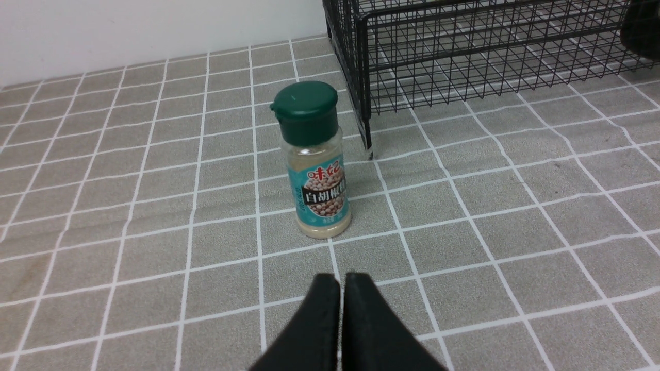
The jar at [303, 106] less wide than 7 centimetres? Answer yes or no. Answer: Yes.
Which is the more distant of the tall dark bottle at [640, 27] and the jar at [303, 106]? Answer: The tall dark bottle.
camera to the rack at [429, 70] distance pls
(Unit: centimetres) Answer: 46.7 centimetres.
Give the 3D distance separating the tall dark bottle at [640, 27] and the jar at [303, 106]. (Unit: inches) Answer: 11.3 inches.
